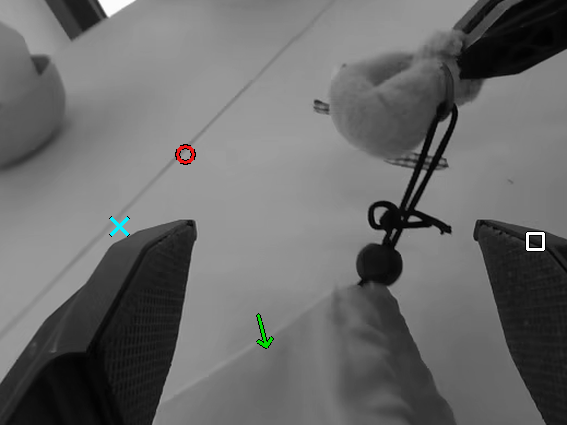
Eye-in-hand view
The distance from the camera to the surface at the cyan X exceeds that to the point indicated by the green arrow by 10.4 centimeters.
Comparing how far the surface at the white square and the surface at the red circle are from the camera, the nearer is the surface at the white square.
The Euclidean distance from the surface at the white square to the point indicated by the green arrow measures 10.8 centimeters.
